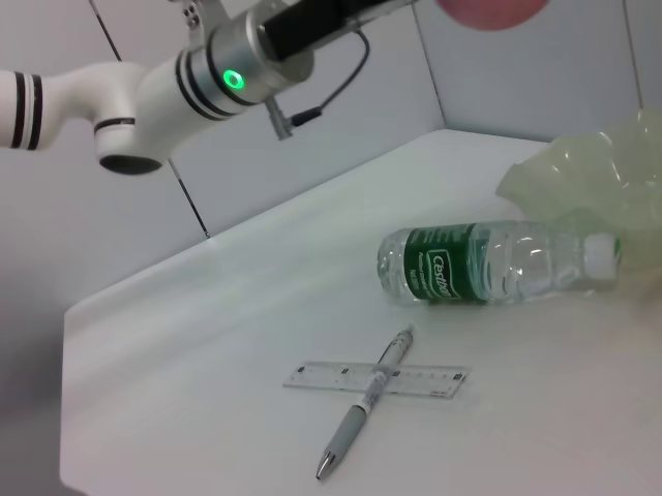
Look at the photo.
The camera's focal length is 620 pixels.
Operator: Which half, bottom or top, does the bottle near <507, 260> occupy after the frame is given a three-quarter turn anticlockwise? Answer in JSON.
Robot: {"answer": "bottom"}
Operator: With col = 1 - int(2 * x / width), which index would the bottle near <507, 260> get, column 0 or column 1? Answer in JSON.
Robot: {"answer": "column 0"}
